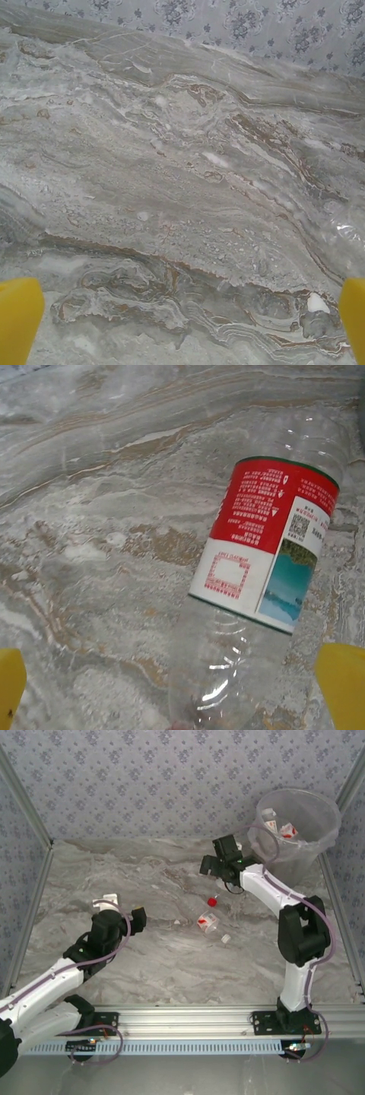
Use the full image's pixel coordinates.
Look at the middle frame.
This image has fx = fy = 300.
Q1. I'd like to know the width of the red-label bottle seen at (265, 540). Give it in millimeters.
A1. about 62 millimeters

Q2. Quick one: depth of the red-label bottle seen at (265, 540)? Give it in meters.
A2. about 0.158 meters

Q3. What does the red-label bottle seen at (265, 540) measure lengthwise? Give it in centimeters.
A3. about 8.9 centimeters

